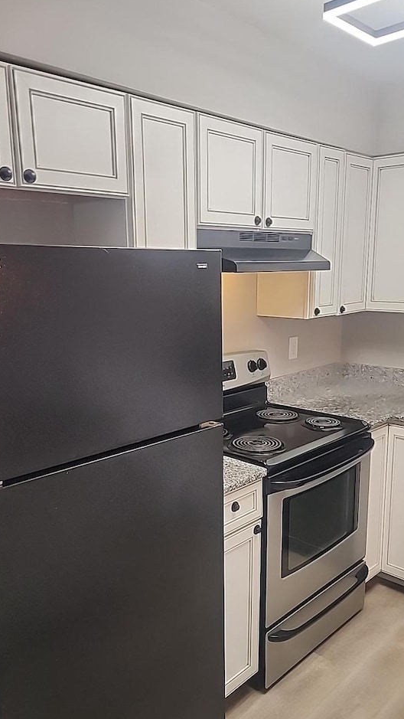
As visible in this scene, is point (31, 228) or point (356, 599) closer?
point (31, 228)

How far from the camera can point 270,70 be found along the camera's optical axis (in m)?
2.42

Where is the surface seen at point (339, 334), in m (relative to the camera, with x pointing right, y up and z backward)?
(0.89, 0.16, -3.66)

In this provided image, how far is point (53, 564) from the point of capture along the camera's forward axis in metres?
1.30

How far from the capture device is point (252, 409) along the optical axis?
2.87m

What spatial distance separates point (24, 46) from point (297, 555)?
6.48ft

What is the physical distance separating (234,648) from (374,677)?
704 millimetres

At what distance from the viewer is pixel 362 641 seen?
253cm

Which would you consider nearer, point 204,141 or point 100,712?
point 100,712

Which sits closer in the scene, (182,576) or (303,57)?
(182,576)

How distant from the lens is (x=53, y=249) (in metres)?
1.24

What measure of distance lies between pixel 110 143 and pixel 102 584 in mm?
1308

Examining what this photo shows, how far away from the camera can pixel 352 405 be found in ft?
10.0

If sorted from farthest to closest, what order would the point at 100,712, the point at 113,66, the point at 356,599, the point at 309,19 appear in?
the point at 356,599, the point at 309,19, the point at 113,66, the point at 100,712

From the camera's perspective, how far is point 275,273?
9.68 ft

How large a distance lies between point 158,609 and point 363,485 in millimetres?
1415

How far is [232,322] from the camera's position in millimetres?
2899

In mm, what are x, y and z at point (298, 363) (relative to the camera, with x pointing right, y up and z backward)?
(572, -24, -3354)

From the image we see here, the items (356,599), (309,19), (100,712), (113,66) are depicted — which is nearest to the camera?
(100,712)

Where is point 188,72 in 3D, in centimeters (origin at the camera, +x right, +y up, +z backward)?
(-5, 102, -208)

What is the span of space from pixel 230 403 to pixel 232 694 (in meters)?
1.25

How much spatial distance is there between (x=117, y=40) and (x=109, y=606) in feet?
5.51

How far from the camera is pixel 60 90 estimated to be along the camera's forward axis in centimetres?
170
